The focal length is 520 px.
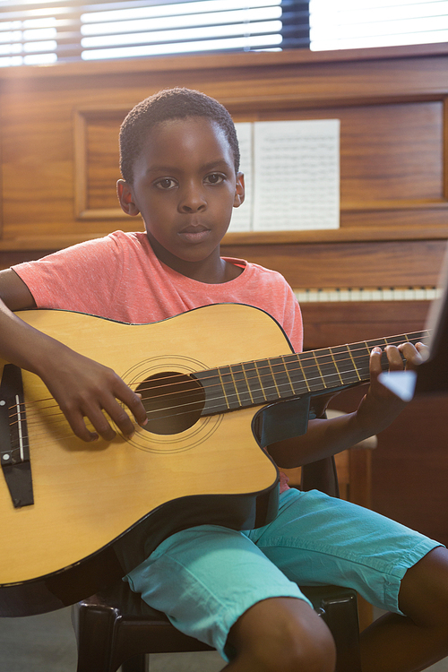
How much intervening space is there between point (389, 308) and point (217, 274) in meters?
0.89

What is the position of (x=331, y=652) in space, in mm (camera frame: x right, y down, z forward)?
(134, 394, 643)

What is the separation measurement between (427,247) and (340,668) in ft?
4.91

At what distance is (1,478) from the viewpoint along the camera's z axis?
0.77m

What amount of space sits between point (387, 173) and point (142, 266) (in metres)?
1.30

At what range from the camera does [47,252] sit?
6.83ft

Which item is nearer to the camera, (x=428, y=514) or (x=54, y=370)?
(x=54, y=370)

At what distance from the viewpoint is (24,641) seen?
157 cm

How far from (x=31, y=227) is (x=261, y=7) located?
1.43m

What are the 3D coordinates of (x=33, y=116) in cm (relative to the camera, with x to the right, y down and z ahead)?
(-79, -91, 215)

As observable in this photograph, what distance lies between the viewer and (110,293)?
106cm

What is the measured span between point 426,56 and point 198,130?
1321 mm

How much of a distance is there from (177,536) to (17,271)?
555 millimetres

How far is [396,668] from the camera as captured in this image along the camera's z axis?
82 cm

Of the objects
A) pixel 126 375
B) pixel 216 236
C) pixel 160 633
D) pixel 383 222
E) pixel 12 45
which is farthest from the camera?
pixel 12 45

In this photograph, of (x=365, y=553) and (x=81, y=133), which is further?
(x=81, y=133)

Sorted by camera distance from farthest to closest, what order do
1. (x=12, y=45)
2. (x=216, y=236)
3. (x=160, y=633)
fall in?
(x=12, y=45)
(x=216, y=236)
(x=160, y=633)

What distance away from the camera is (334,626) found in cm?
77

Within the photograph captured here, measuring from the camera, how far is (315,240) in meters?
1.96

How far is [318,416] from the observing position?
1108mm

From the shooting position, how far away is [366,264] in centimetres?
192

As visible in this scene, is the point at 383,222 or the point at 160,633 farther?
the point at 383,222

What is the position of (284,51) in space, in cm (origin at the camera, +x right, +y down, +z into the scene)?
(23, -110, 199)
